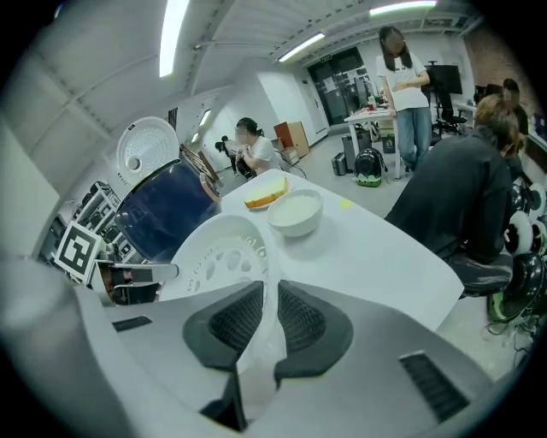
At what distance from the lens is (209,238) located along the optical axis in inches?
7.31

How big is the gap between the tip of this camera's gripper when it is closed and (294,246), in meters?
0.11

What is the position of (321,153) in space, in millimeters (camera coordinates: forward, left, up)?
(2812, -1219, 1525)

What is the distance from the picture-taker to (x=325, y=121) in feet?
12.28

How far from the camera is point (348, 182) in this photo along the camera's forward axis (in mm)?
1509

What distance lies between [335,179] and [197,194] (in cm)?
188.0

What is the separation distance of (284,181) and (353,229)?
23.3cm

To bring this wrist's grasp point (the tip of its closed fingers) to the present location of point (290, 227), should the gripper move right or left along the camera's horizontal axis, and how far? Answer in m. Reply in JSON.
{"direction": "right", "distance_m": 0.034}

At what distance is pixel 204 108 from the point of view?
3.36 metres

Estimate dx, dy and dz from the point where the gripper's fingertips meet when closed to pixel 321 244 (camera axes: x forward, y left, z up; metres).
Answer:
(0.076, -0.082, 0.012)

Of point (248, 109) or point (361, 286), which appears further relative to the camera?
point (248, 109)

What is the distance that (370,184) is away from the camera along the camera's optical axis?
1.22 metres

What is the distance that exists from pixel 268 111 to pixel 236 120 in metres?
1.35

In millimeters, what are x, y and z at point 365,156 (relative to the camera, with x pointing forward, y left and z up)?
(1134, -1012, 644)

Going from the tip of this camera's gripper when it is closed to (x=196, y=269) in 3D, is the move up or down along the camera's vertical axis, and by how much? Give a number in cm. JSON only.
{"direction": "down", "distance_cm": 3.0}

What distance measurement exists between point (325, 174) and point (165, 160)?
210.6 cm

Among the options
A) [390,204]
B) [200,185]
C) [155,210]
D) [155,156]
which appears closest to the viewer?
[155,210]

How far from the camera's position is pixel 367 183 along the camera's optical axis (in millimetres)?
1245

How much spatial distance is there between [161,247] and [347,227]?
369 millimetres

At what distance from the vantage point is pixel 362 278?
122 mm

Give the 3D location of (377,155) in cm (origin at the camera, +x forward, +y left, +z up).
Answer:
(108.5, -114.7, 66.6)

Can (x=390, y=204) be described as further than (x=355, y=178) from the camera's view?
No

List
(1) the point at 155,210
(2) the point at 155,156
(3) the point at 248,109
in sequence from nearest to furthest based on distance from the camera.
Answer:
1. (1) the point at 155,210
2. (2) the point at 155,156
3. (3) the point at 248,109

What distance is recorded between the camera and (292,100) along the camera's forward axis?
2760 mm

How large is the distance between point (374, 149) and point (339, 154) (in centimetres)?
61.8

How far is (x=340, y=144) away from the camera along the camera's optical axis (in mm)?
2831

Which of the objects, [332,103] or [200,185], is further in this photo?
[332,103]
